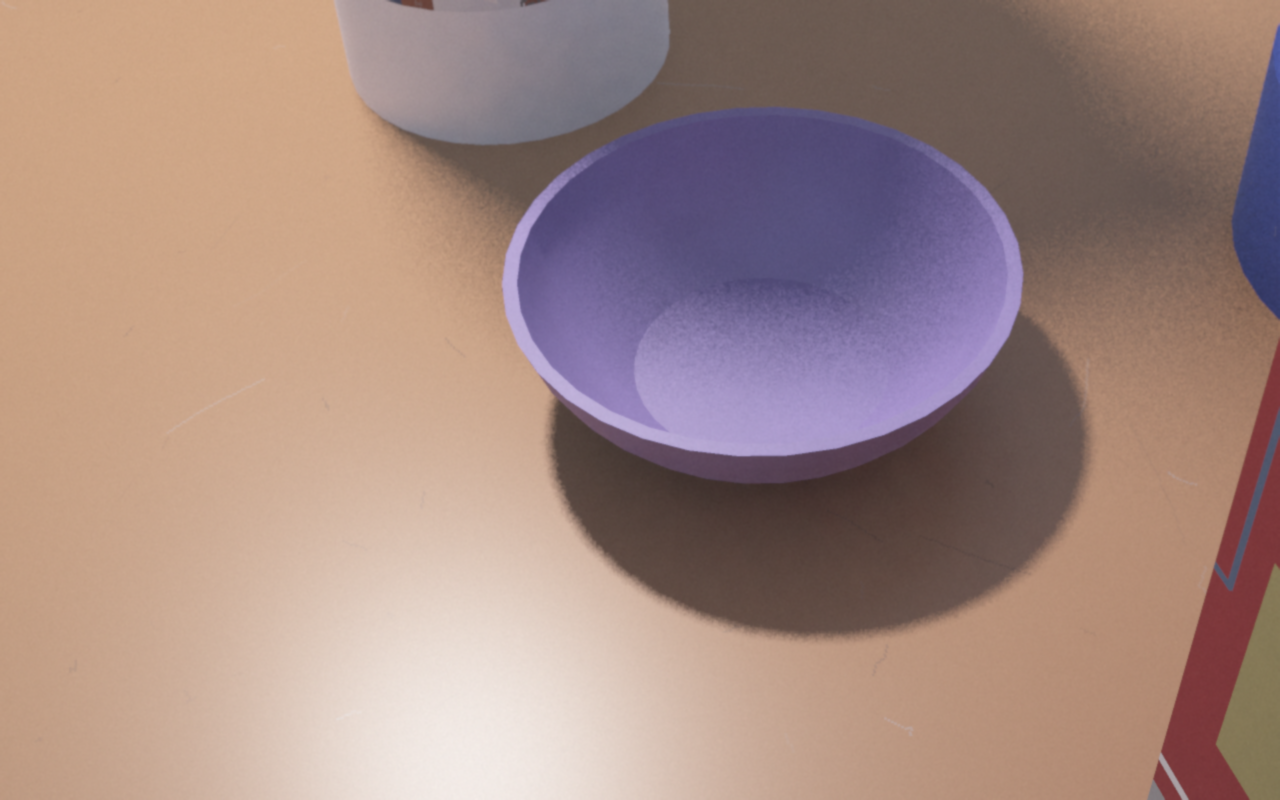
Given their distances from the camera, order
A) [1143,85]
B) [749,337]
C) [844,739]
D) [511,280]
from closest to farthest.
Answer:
[844,739], [511,280], [749,337], [1143,85]

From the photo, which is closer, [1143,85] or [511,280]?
[511,280]

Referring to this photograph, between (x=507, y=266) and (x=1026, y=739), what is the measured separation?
0.141 m

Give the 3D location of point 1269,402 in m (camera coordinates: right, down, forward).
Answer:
(0.069, 0.000, 0.189)

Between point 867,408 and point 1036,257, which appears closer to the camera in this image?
point 867,408

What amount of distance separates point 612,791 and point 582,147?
18.7 centimetres

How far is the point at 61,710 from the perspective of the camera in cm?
33.1

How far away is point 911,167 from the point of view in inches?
15.05

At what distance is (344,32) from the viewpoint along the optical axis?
1.477 feet

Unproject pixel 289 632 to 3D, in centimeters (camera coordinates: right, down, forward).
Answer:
(-6.9, 4.6, 34.1)

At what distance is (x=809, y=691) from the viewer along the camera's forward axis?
12.75 inches

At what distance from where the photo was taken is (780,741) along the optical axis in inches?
12.47

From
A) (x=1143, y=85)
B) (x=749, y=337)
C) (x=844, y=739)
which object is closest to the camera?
(x=844, y=739)

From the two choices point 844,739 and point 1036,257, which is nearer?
point 844,739

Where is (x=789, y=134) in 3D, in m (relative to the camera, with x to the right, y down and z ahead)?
(0.034, -0.060, 0.393)

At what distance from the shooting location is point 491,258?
0.414 m

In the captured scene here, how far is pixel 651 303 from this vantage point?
0.391 m

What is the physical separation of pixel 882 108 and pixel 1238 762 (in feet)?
0.843

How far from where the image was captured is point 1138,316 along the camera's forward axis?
38.7 cm

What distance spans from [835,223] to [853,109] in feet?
0.204

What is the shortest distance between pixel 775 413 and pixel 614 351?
0.039 metres

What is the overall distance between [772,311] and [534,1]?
3.83 inches

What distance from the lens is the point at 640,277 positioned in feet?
1.287
